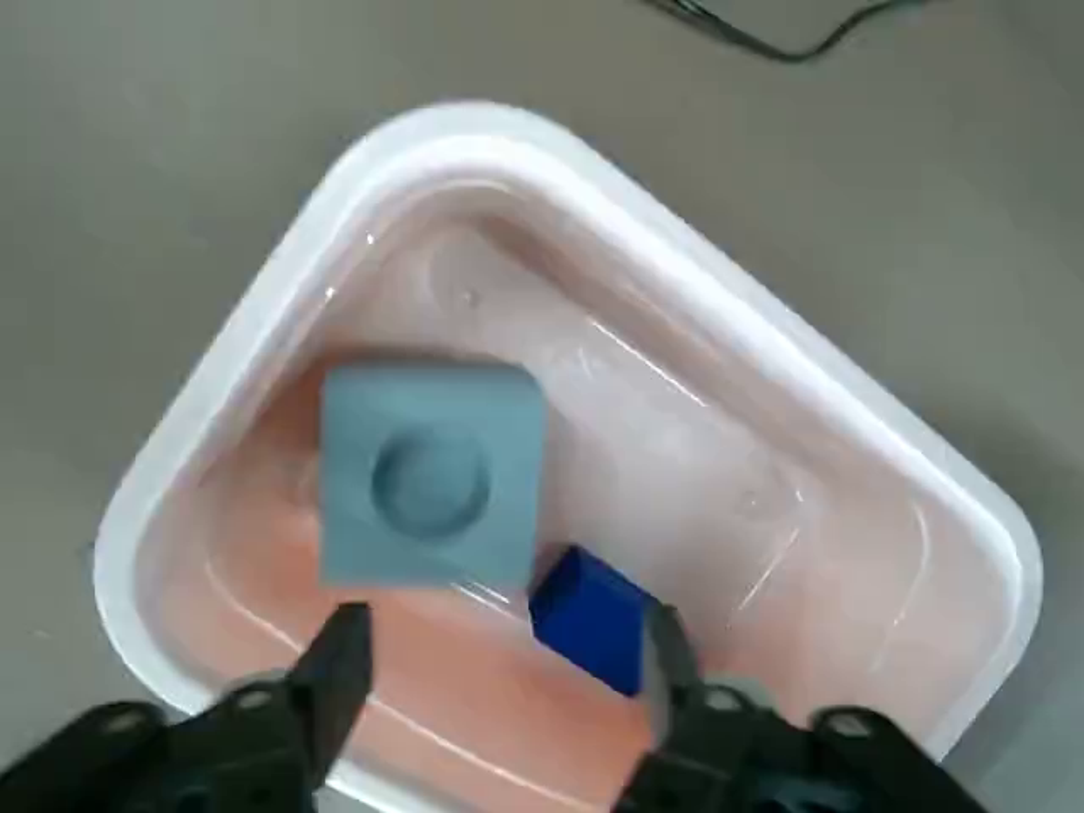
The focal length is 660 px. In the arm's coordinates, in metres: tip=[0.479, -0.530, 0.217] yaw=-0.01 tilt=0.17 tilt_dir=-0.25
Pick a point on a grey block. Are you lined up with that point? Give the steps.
Grey block: pixel (432, 476)
Where the gripper would land: (478, 467)
Offset right in the image ≈ -0.022 m
Offset up in the image ≈ -0.004 m
Image right, in the arm's axes = (cos(yaw), sin(yaw)) = (cos(-0.01), sin(-0.01)) = (1.000, -0.010)
Image up, in the arm's axes = (-sin(yaw), cos(yaw)) = (0.010, 1.000)
Move = offset right × image right + offset up × image up = -0.022 × (1.000, -0.010) + (-0.004) × (0.010, 1.000) = (-0.022, -0.004) m
New position = tip + move = (0.479, -0.530) + (-0.022, -0.004) = (0.457, -0.534) m
Length of the move = √((-0.022)² + (-0.004)²) = 0.022 m
Lined up (within 0.02 m)? 0.022 ≥ 0.02, so no
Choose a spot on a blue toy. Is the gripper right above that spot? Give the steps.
Blue toy: pixel (593, 619)
Where the gripper would land: (478, 467)
Offset right in the image ≈ 0.062 m
Offset up in the image ≈ -0.094 m
Image right, in the arm's axes = (cos(yaw), sin(yaw)) = (cos(-0.01), sin(-0.01)) = (1.000, -0.010)
Image up, in the arm's axes = (-sin(yaw), cos(yaw)) = (0.010, 1.000)
Move = offset right × image right + offset up × image up = 0.062 × (1.000, -0.010) + (-0.094) × (0.010, 1.000) = (0.061, -0.095) m
New position = tip + move = (0.479, -0.530) + (0.061, -0.095) = (0.540, -0.625) m
Length of the move = √(0.061² + (-0.095)²) = 0.113 m
Lined up (within 0.02 m)? 0.113 ≥ 0.02, so no
